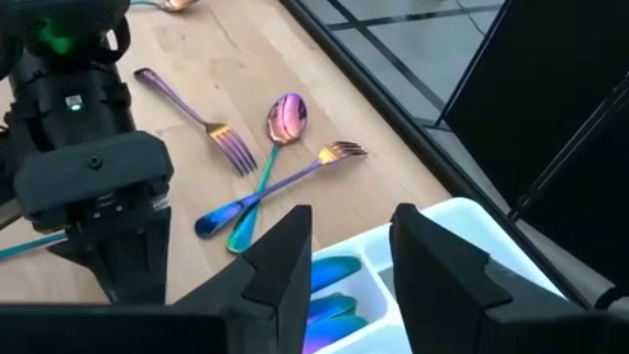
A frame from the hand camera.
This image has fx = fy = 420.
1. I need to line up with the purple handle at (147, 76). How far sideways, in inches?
Close to 8 inches to the left.
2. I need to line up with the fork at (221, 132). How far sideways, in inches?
Close to 4 inches to the left.
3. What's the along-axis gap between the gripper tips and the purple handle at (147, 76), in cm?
Roughly 38 centimetres ahead of the tips.
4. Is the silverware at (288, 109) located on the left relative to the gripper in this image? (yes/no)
yes
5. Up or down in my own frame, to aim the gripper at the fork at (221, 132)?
It's down in the gripper's frame.
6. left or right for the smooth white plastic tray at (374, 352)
Hmm, right.
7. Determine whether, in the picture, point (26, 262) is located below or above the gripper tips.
Point (26, 262) appears below the gripper tips in the picture.
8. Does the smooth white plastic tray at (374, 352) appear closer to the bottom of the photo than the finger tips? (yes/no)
Yes.
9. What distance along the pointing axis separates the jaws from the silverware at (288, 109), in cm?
34 centimetres from the fingertips.
